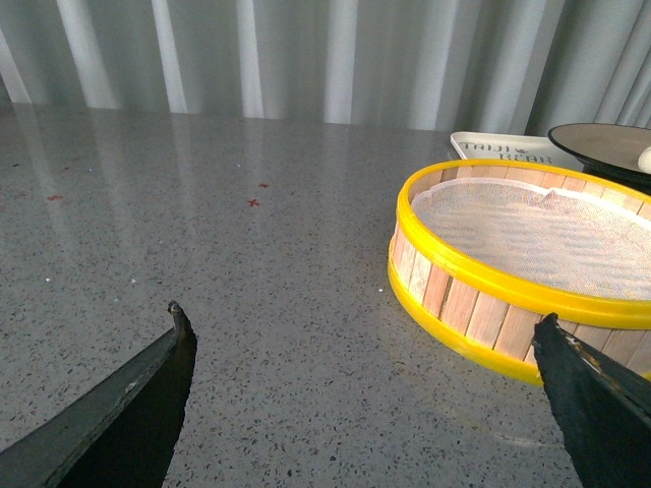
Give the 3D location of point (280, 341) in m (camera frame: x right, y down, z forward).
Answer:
(-0.029, 0.059, 0.263)

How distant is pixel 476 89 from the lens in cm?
69.9

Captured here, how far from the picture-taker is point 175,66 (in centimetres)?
68.5

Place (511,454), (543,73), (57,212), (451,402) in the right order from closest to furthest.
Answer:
(511,454) < (451,402) < (57,212) < (543,73)

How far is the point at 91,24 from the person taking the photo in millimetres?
666

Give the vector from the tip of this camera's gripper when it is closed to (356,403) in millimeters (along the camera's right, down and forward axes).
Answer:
(9, 64, 123)

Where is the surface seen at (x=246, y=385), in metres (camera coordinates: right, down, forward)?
(-0.045, 0.078, 0.231)

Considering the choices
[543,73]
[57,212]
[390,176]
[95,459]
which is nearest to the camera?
[95,459]

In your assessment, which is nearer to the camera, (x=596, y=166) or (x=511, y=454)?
(x=511, y=454)

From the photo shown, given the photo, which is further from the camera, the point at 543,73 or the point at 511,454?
the point at 543,73

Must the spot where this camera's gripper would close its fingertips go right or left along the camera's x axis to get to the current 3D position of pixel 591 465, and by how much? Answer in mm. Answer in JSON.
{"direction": "right", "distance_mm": 45}

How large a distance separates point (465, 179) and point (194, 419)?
1.018 feet

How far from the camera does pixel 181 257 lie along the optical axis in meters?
0.341

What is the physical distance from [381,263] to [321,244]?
0.192ft

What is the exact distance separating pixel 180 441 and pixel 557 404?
6.94 inches

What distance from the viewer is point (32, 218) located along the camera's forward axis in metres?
0.388

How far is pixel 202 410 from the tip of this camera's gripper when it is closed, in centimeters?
15.0

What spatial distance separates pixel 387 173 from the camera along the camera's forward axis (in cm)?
54.0

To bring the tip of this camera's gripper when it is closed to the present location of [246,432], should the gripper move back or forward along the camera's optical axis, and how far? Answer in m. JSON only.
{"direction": "forward", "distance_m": 0.104}

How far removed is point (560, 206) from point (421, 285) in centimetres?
20.1

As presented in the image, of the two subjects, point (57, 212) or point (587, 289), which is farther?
point (57, 212)

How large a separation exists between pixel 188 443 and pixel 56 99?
2.696 ft

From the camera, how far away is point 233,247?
0.360 meters

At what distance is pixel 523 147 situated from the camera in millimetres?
661

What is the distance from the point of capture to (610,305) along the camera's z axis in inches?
8.19

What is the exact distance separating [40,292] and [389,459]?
0.267m

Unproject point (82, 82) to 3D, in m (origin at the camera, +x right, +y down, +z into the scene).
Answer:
(-0.436, -0.301, 0.725)
